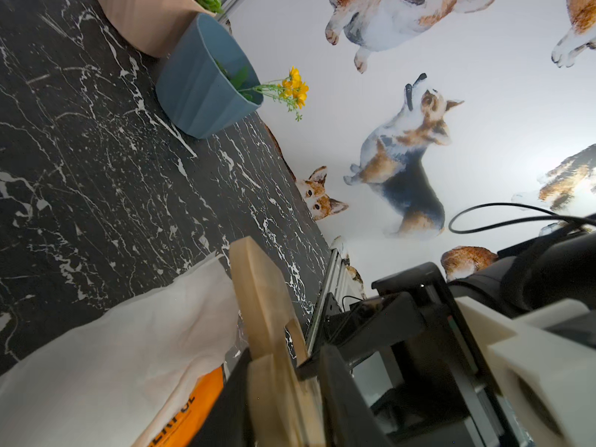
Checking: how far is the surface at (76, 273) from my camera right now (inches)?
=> 8.4 in
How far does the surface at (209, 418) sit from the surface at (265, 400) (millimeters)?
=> 15 mm
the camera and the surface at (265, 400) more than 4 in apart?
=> no
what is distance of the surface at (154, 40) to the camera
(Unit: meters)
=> 0.368 m
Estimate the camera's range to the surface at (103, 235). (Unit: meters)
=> 0.244 m
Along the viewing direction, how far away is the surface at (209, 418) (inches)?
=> 2.5 in
